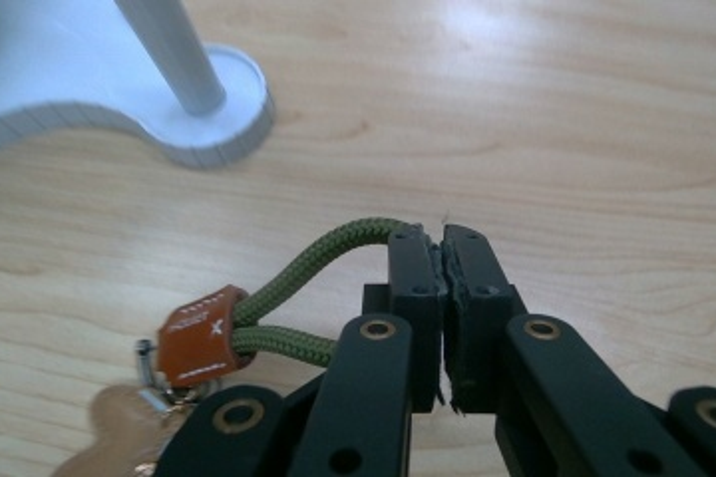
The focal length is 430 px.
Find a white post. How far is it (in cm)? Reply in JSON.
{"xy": [158, 18], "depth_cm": 14.8}
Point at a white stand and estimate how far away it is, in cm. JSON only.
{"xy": [70, 74], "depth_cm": 19.4}
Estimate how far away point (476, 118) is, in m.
0.22
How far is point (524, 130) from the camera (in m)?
0.22
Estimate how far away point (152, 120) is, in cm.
18.8
